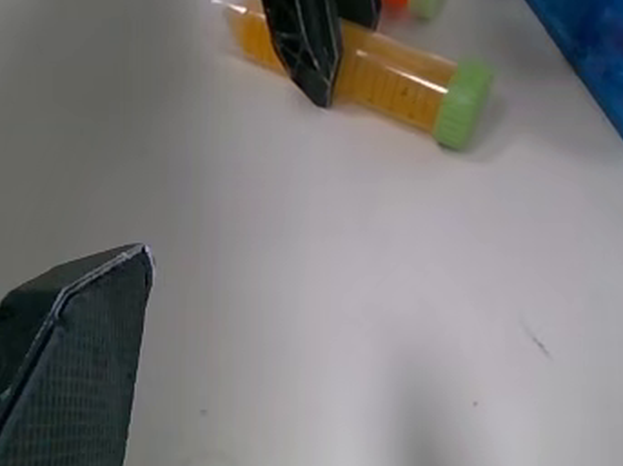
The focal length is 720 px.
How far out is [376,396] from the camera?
0.205 m

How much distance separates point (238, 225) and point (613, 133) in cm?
16.6

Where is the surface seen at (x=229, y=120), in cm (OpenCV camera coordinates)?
(-3.1, -4.3, 27.1)

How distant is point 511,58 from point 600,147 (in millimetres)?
61

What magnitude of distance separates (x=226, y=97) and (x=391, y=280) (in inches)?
4.01

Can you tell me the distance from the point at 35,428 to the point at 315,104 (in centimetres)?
22.9

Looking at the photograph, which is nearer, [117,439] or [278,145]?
[117,439]

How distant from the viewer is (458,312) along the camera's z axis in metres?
0.226

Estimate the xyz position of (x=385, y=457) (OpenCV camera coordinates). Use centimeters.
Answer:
(2.0, 6.1, 19.3)

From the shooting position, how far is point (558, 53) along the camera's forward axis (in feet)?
1.081

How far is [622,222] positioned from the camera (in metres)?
0.261

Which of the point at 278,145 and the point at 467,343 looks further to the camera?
the point at 278,145

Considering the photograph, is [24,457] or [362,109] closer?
[24,457]

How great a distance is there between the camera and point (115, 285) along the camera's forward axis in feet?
0.281

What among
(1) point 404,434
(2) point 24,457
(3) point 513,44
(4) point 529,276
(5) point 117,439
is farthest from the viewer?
(3) point 513,44

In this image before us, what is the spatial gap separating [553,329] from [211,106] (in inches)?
5.83

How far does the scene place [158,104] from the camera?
0.895 feet

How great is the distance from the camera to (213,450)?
0.190m

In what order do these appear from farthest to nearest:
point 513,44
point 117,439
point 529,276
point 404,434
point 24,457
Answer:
point 513,44 > point 529,276 > point 404,434 > point 117,439 > point 24,457

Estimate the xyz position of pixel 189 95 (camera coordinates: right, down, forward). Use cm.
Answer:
(-4.7, -5.3, 27.7)

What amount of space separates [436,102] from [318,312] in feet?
0.310

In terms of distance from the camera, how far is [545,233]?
25.3cm

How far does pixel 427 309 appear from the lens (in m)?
0.226
